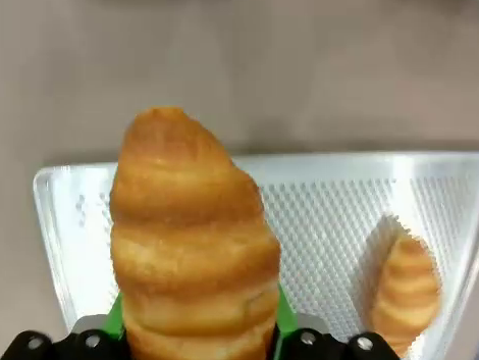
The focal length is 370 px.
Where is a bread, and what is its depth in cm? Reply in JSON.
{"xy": [196, 250], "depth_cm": 9.5}
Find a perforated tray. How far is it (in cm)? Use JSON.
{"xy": [336, 208], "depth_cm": 28.3}
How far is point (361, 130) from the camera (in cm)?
26.4
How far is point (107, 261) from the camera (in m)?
0.295
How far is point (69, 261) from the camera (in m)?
0.295
